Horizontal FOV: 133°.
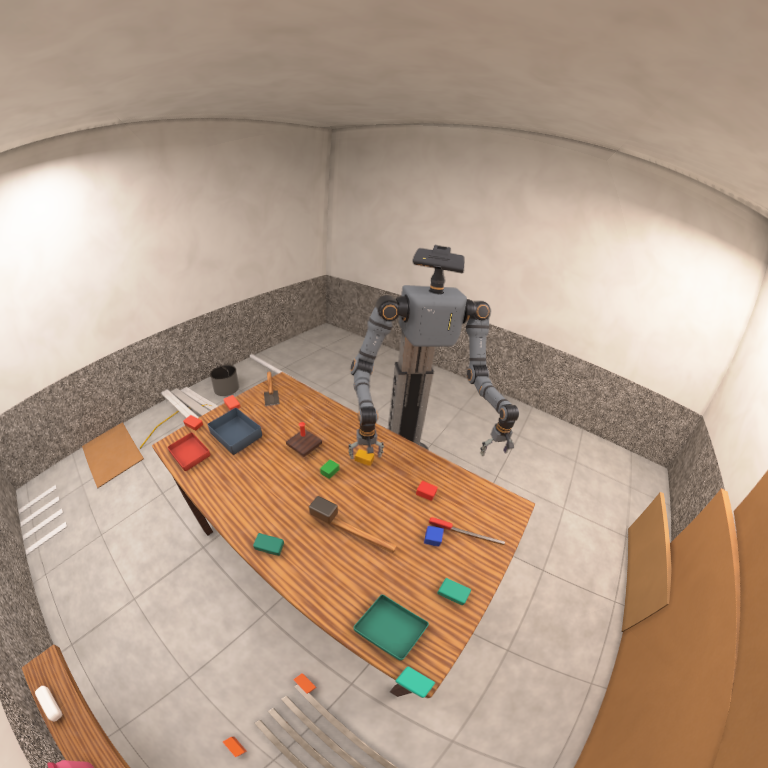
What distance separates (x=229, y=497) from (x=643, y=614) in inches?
90.92

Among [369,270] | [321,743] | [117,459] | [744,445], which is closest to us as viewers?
[321,743]

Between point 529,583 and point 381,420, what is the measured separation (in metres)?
1.788

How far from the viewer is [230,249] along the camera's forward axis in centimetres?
282.9

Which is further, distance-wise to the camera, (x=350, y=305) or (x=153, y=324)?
(x=350, y=305)

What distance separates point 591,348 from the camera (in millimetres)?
2590

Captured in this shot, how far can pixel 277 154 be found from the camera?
271.0 centimetres

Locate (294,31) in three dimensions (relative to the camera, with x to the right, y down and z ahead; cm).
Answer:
(-35.9, -141.6, 74.2)

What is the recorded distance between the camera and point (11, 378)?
137.8cm

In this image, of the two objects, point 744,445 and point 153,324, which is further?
point 153,324

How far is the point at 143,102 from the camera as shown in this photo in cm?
113.8

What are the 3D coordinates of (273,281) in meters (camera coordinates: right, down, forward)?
(-1.244, -1.154, 3.458)

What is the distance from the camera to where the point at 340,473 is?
4.399ft

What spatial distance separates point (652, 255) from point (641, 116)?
1.352m

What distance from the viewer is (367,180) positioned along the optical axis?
315.6cm

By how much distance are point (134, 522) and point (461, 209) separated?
374.0 cm

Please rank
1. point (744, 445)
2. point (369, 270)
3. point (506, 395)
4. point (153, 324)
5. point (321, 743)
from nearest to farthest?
point (321, 743) < point (744, 445) < point (153, 324) < point (506, 395) < point (369, 270)

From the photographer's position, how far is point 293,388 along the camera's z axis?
1814 millimetres

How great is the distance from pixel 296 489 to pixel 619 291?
9.225 ft

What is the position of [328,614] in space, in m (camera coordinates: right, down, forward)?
(-0.172, 0.713, 0.841)

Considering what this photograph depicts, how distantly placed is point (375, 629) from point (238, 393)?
2.699 m

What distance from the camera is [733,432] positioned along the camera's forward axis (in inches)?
57.25

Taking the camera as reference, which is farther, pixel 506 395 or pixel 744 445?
pixel 506 395
